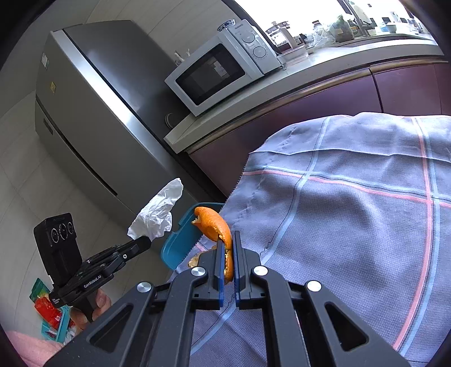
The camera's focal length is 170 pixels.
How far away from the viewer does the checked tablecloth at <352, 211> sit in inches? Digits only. 5.6
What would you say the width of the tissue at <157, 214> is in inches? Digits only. 1.6
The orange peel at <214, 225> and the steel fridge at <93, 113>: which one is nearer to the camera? orange peel
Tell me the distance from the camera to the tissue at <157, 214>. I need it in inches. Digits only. 7.7
